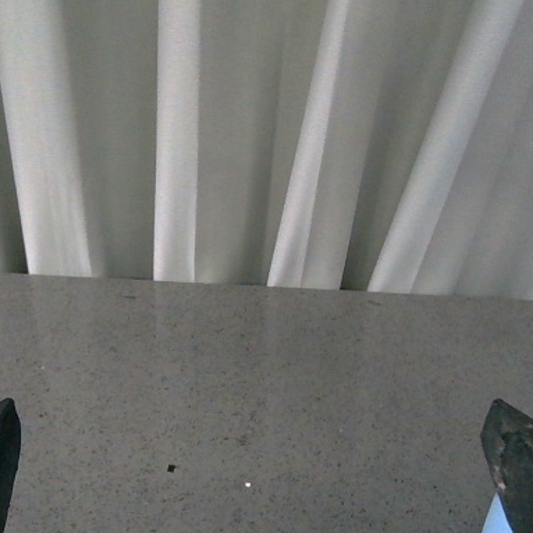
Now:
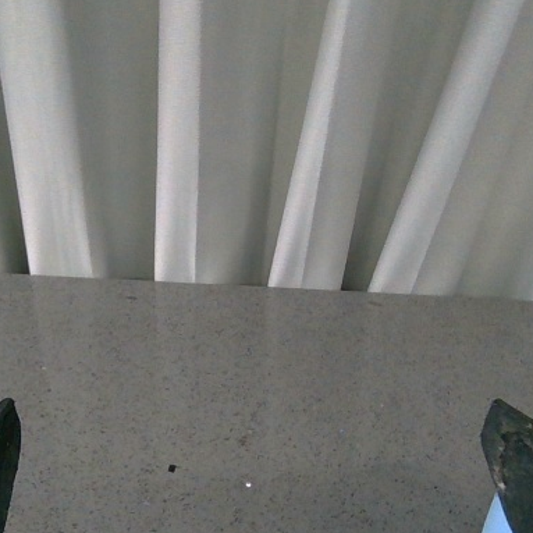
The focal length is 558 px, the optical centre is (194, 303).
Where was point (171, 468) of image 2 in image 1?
[171, 468]
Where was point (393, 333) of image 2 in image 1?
[392, 332]
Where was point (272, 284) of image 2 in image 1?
[271, 284]
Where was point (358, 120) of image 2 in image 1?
[357, 119]
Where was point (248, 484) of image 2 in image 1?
[247, 484]
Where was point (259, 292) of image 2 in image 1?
[258, 292]
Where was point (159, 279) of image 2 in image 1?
[158, 278]
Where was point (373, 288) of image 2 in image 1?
[372, 288]
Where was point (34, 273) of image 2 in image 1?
[32, 272]
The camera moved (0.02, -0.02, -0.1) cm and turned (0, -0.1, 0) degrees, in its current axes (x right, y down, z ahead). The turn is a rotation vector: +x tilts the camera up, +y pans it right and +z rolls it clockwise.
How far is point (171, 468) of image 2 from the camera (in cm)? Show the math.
In image 1: (171, 468)
Lens distortion: small
With the camera's turn undone = (171, 468) rotated by (0, 0.1, 0) degrees = (172, 468)
Shift in x = 172 − 171 = 1 px, too small to triangulate
Depth ≈ 42.0 cm
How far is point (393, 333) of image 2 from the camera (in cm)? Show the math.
In image 1: (392, 332)
Lens distortion: small
With the camera's turn undone = (392, 332) rotated by (0, 0.1, 0) degrees = (393, 332)
Shift in y = 332 − 333 = -1 px, too small to triangulate
Depth ≈ 57.9 cm
